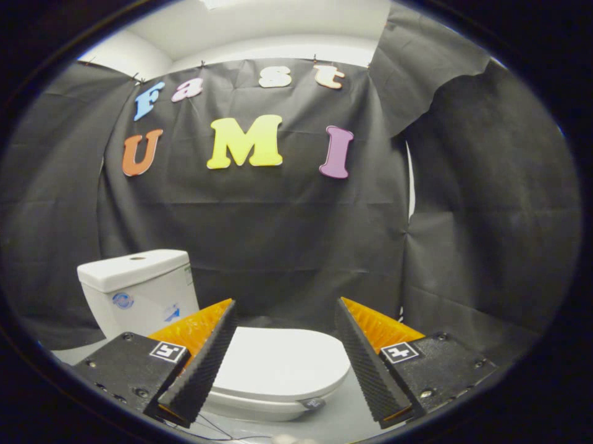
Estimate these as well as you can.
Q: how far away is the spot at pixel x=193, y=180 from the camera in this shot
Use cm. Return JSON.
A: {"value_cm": 97}
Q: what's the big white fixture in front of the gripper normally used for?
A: It's a toilet, used for disposing of human waste by flushing it away.
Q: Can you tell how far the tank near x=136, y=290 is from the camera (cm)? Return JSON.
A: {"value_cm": 32}
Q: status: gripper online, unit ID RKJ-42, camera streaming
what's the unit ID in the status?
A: Unit ID is RKJ-42
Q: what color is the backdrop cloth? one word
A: Black
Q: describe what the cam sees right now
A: A two-finger gripper with orange and black fingers faces a white toilet with its lid closed, in front of black cloth with colorful letters reading "Fast UMI".
